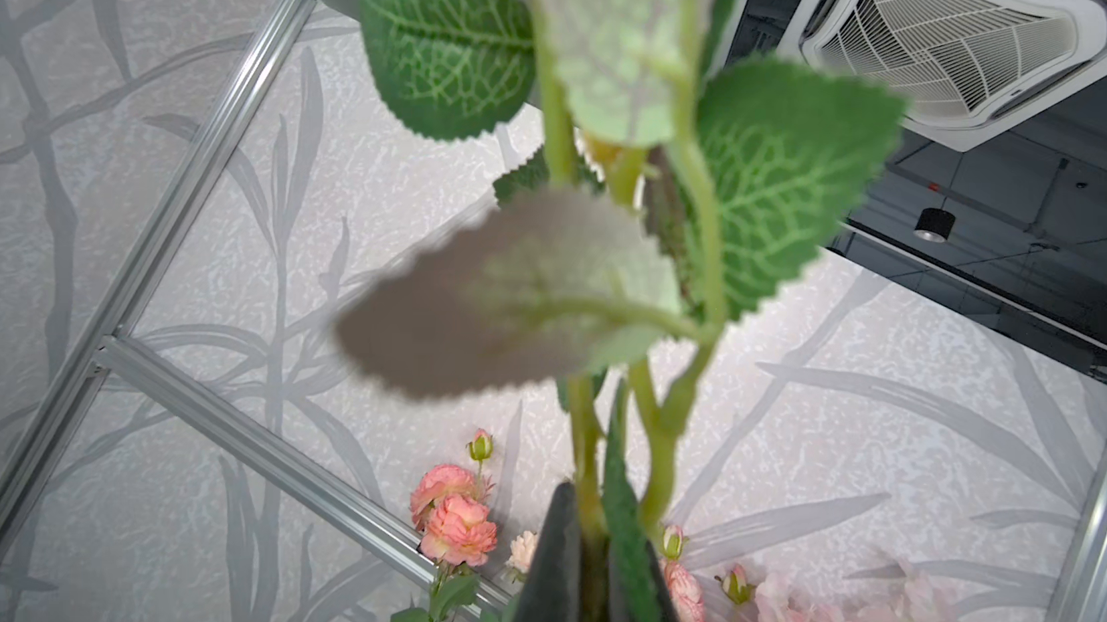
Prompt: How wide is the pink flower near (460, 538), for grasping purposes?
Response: 7.4 cm

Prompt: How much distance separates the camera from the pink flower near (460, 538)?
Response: 45.1 cm

